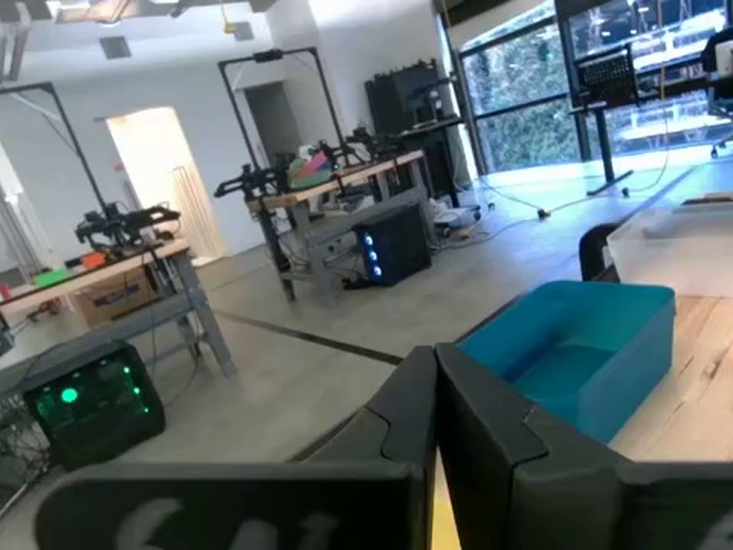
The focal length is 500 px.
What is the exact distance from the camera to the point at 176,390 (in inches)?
109.84

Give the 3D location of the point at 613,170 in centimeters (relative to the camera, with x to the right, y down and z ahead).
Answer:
(208.0, -88.1, 407.9)

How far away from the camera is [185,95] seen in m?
4.92

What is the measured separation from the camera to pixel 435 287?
309.4 centimetres

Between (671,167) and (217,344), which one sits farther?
(671,167)

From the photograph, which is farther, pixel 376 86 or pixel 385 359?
pixel 376 86

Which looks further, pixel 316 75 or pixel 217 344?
pixel 316 75

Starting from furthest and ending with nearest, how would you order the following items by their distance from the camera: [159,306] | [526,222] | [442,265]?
[526,222]
[442,265]
[159,306]

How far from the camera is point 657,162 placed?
3.89 metres

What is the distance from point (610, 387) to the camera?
0.34 meters

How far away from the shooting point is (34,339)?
2550mm

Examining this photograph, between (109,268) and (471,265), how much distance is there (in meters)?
2.14

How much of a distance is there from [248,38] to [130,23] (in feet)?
3.68

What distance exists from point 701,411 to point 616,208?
349.9 cm

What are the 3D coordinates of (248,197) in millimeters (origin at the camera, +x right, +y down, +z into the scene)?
(-779, -509, 3310)

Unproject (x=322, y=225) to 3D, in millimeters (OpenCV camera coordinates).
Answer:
(-292, -337, 3392)

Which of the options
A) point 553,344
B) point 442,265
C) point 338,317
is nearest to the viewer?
point 553,344

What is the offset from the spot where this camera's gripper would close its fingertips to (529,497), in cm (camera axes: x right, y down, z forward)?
(0.3, 0.4, -5.6)

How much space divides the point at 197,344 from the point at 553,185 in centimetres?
335.7

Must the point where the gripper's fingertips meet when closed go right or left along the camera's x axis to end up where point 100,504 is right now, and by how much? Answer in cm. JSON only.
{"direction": "left", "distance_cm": 3.4}

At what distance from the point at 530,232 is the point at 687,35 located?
185.6 cm

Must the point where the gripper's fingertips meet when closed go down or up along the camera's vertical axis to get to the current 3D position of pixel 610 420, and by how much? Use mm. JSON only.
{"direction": "down", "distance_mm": 84}

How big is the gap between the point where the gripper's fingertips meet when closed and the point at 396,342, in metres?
2.44

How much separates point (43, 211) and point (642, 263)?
15.429 feet

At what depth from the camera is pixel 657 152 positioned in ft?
12.79

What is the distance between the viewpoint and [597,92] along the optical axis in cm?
346.9

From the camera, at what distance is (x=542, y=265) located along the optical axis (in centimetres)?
289.9
